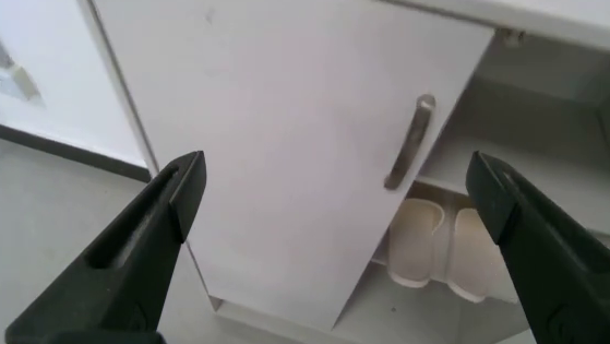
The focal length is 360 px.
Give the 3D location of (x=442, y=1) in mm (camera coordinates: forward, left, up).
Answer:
(189, -73, 90)

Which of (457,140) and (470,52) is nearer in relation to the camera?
(470,52)

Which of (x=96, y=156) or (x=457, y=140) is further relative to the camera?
(x=96, y=156)

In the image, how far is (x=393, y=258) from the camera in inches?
21.40

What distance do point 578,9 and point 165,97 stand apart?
0.282 m

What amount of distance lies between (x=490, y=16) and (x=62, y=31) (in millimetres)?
776

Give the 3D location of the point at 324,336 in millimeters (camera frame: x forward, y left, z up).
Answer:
(783, -44, -366)

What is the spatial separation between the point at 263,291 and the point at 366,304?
23.3cm

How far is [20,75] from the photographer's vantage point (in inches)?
32.24

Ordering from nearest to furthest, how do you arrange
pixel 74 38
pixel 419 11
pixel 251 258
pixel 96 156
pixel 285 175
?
pixel 419 11 < pixel 285 175 < pixel 251 258 < pixel 74 38 < pixel 96 156

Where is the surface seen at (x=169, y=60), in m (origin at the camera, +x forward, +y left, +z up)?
(0.271, 0.100, 0.082)

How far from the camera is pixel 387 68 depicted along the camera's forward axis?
22.5cm

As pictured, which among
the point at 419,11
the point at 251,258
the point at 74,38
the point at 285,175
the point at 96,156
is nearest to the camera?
the point at 419,11

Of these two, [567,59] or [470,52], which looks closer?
[470,52]

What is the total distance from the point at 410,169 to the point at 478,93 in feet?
0.911

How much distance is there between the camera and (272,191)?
36.2 centimetres

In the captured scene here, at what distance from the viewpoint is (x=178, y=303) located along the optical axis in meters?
0.834

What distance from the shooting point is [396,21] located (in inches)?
7.96

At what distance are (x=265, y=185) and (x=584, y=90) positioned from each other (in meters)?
0.449

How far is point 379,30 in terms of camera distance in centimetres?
20.8

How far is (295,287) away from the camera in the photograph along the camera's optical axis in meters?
0.545

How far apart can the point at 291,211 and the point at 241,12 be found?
0.209 m

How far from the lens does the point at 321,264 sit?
455mm
